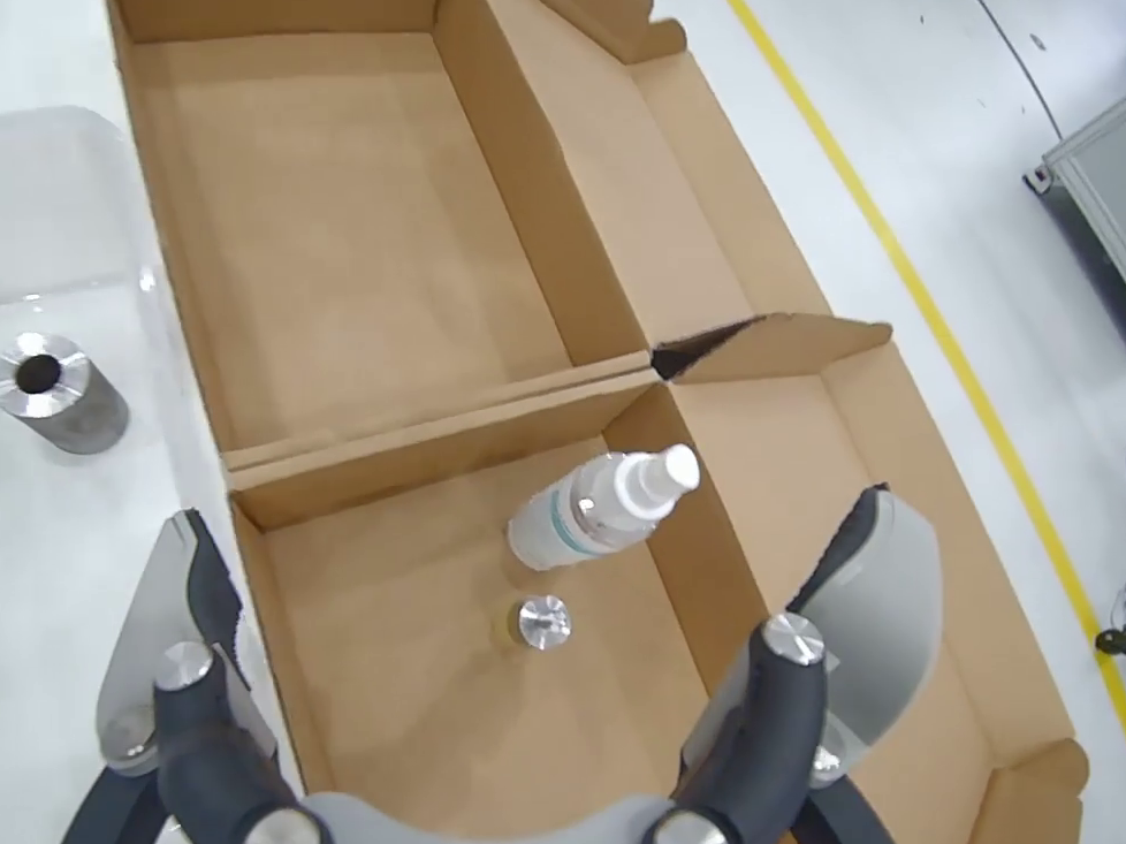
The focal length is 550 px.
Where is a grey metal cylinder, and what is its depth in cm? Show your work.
Location: (47, 385)
Edge pixels: (9, 347), (109, 447)
Apparent span = √((109 − 9)² + (447 − 347)²) = 141 px
Real span ≈ 5.8 cm
Distance = focal length × real span / apparent span = 550 × 5.8 / 141 = 22.6 cm
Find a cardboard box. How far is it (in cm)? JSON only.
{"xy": [456, 204], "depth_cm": 35.9}
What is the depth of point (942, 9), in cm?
239.2
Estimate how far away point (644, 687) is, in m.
0.308
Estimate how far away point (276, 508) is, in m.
0.250
